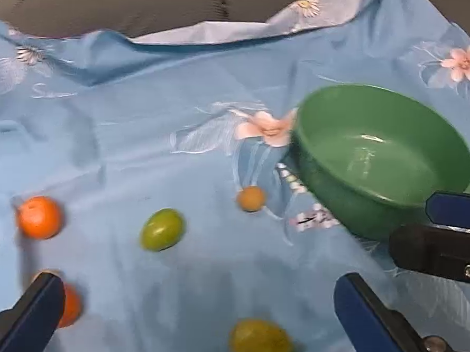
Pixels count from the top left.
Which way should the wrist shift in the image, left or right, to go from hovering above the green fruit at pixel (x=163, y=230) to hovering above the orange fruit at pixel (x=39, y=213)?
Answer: left
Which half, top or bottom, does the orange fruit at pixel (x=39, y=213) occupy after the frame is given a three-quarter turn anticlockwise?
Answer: top
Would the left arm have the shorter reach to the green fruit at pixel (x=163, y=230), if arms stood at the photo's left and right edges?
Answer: yes
